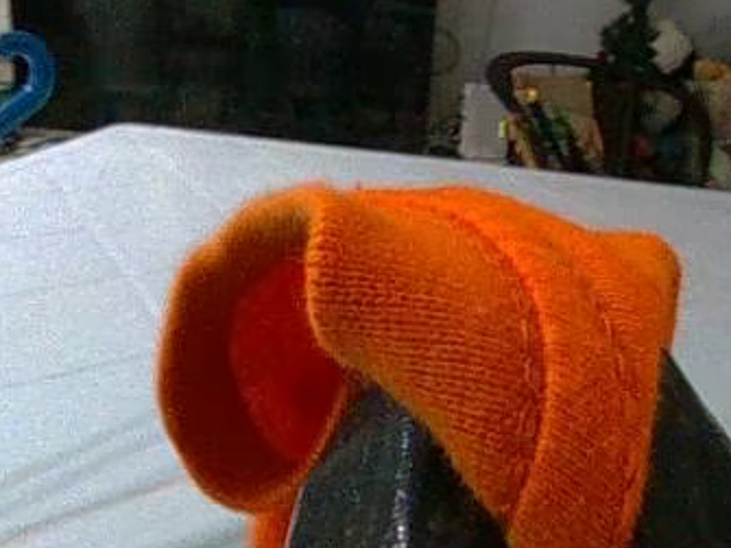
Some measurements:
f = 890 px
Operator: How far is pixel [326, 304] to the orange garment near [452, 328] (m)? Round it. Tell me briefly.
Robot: That's roughly 0.01 m.
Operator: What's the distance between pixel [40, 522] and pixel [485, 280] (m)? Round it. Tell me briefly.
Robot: roughly 0.32 m
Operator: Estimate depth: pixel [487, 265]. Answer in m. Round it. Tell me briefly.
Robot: Estimated at 0.06 m.
